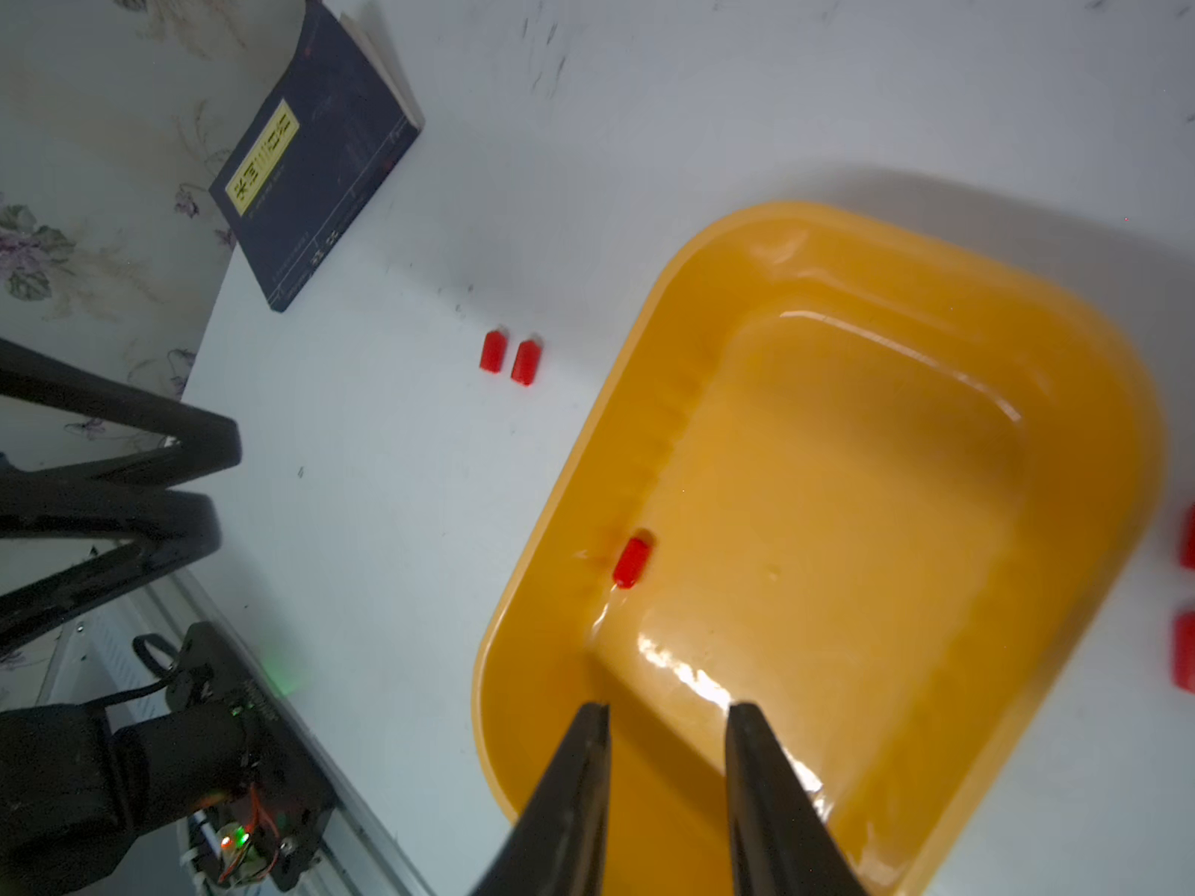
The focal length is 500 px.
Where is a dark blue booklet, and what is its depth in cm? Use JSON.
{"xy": [333, 128], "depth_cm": 37.9}
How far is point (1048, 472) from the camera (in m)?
0.183
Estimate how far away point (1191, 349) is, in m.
0.177
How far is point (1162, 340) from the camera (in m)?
0.181
